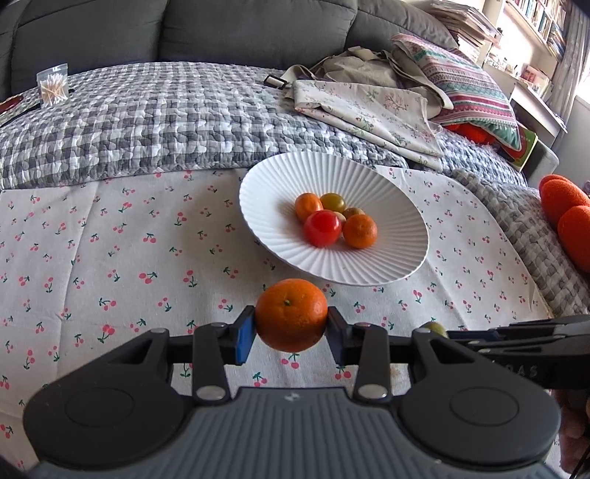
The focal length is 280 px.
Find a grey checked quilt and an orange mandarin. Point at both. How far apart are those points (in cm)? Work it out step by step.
Grey checked quilt: at (147, 114), depth ≈ 31.9 cm
Orange mandarin: at (291, 315), depth ≈ 13.1 cm
Offset in the image plane ≈ 30.1 cm
Depth offset = 31.9 - 13.1 = 18.8 cm
Straight-line distance = sqrt(offset in the image plane^2 + depth offset^2) = sqrt(30.1^2 + 18.8^2) = 35.5 cm
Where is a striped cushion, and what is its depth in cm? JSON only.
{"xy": [472, 84], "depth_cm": 51.9}
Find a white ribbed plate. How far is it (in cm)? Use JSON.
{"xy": [387, 258], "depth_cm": 27.1}
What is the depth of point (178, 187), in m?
0.32
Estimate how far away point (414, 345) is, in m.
0.09
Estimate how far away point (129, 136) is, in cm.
30.1
